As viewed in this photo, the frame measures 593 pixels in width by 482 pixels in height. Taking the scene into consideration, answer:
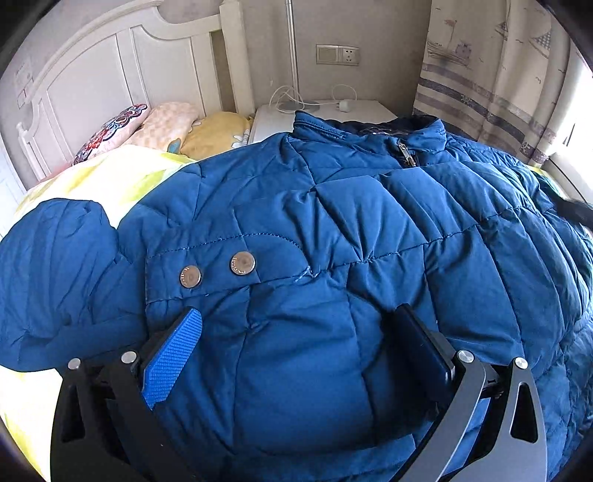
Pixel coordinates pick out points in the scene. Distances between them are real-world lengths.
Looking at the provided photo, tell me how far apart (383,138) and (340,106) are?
62.3 centimetres

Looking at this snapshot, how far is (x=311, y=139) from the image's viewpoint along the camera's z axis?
21.7cm

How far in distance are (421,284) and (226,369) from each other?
0.10 metres

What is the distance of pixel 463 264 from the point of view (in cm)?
10.6

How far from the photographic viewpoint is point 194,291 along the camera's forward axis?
10.9 centimetres

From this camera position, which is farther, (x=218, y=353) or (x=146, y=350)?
(x=218, y=353)

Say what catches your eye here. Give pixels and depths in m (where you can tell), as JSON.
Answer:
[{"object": "large blue puffer jacket", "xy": [334, 223], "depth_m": 0.122}, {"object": "striped curtain", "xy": [500, 74]}, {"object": "white nightstand", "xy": [334, 111], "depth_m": 0.689}, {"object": "white headboard", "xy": [93, 74]}]

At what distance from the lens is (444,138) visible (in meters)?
0.20

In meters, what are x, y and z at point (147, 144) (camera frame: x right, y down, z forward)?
(-0.435, -0.294, 0.510)

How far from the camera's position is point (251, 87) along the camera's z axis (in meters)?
0.72

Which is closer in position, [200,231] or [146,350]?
[146,350]

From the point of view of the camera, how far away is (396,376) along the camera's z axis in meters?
0.09

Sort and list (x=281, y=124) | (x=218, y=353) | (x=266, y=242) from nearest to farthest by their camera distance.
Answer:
(x=218, y=353) < (x=266, y=242) < (x=281, y=124)

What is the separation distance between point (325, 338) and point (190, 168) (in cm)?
20.1

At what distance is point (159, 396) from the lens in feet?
0.20

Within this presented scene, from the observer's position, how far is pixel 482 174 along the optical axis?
0.512ft

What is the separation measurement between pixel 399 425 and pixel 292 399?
0.05m

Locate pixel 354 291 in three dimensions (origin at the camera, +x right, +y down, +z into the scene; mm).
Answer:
(27, 22, 106)
